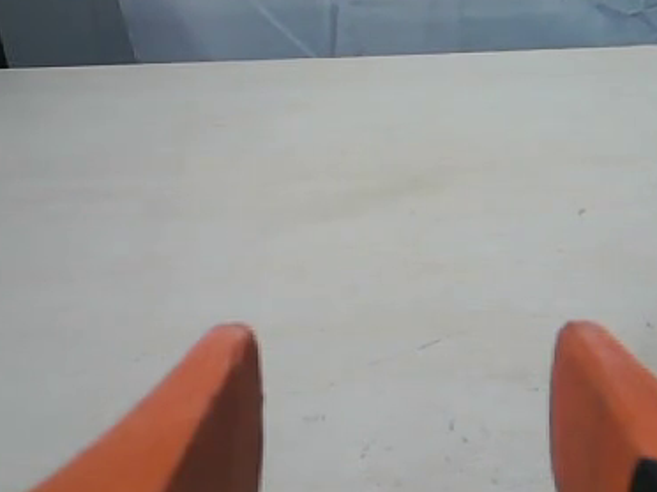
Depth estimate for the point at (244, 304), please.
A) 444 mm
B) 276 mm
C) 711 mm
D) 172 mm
A)
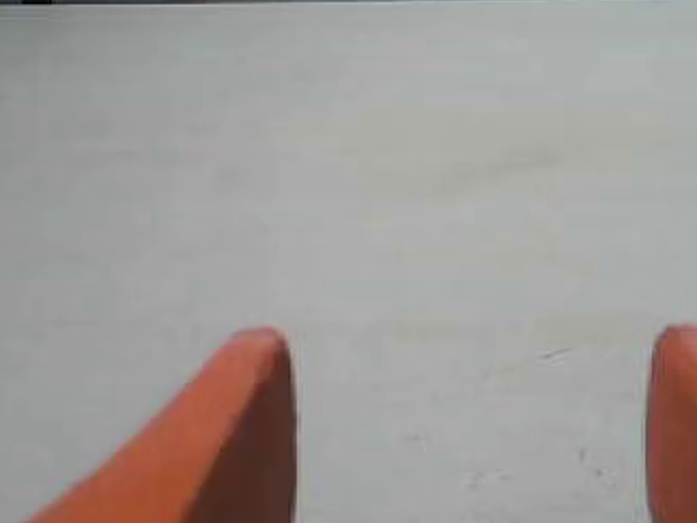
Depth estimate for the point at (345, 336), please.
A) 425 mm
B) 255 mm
A)
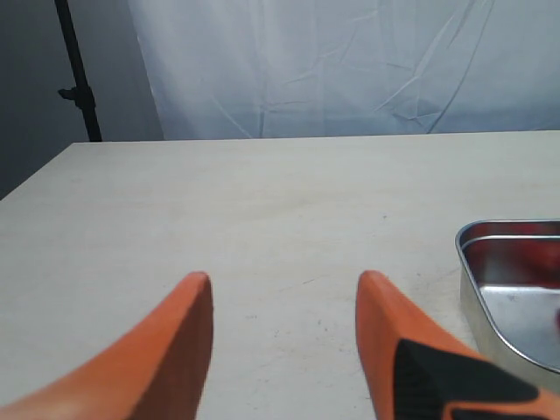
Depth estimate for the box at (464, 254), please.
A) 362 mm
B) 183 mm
A)
